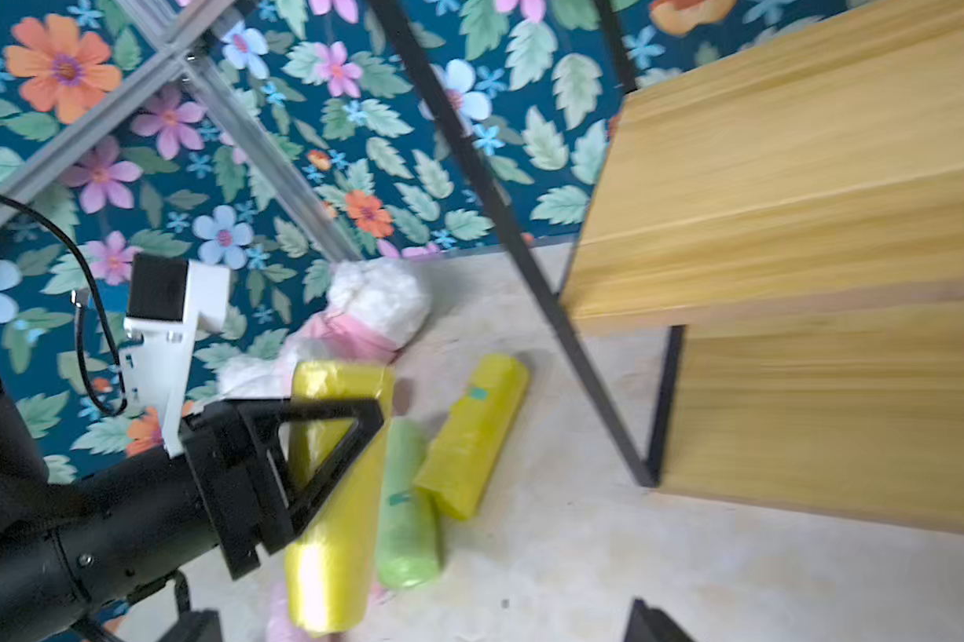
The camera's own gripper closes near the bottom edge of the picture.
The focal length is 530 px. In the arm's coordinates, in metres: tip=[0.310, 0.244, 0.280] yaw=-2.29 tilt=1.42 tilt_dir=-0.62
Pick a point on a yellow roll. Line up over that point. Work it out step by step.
Yellow roll: at (332, 529)
Spot straight below the gripper: below the picture
Offset right in the picture ≈ -0.100 m
Offset up in the picture ≈ 0.107 m
Picture right, in the arm's axes = (cos(yaw), sin(yaw)) = (cos(-2.29), sin(-2.29)) = (-0.659, -0.752)
Picture up, in the arm's axes = (-sin(yaw), cos(yaw)) = (0.752, -0.659)
Move = offset right × picture right + offset up × picture up = -0.100 × (-0.659, -0.752) + 0.107 × (0.752, -0.659) = (0.146, 0.005) m
Target = tip + move = (0.310, 0.244) + (0.146, 0.005) = (0.456, 0.249) m
Length of the move = √(0.146² + 0.005²) = 0.146 m
Lined up to begin with (within 0.02 m)? 0.146 ≥ 0.02, so no
